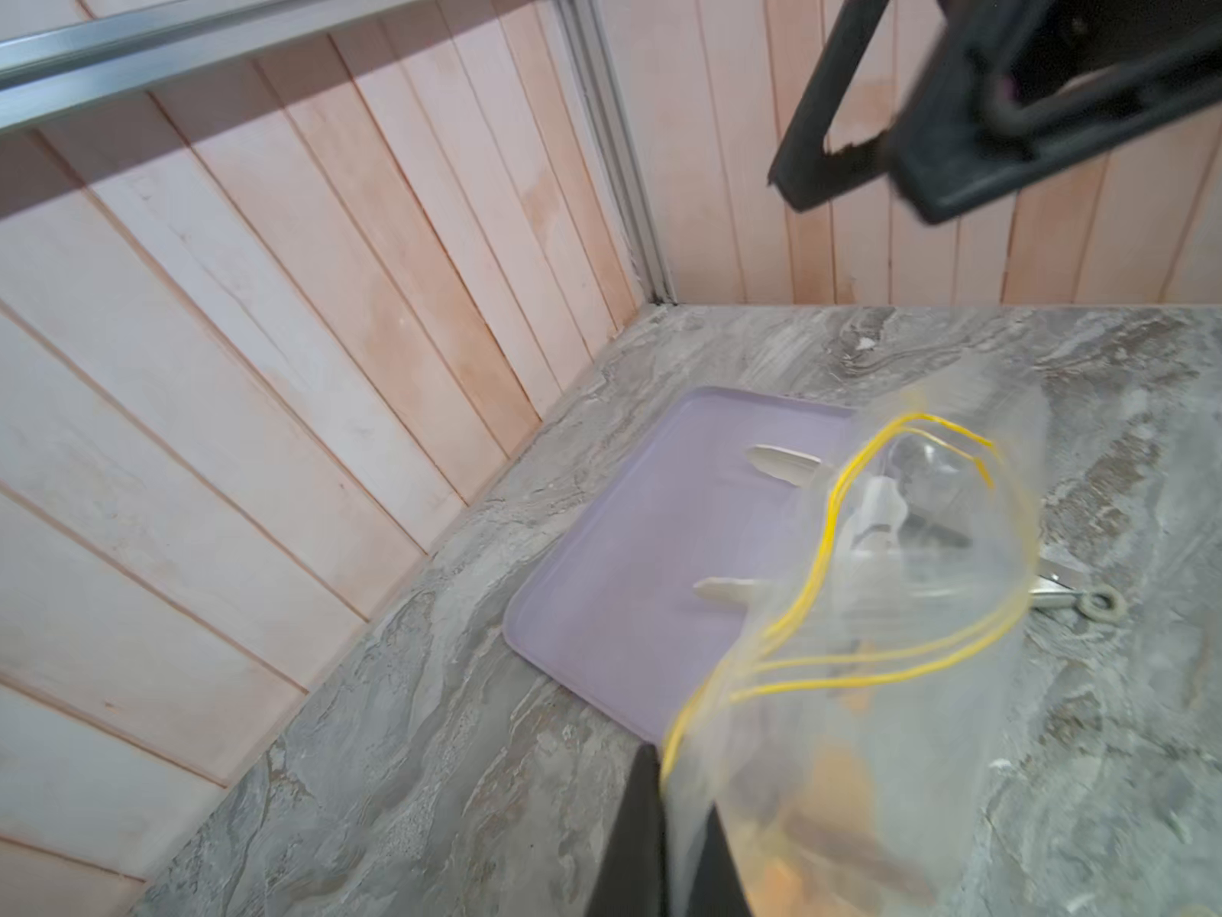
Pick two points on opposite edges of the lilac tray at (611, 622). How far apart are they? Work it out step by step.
Real span ≈ 30.4 cm
Opposite edges: (571, 690), (785, 398)
Span in the image = sqrt((785 - 571)^2 + (690 - 398)^2) = 362 px
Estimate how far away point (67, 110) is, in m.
0.273
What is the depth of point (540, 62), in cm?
55.8
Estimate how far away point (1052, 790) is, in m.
0.250
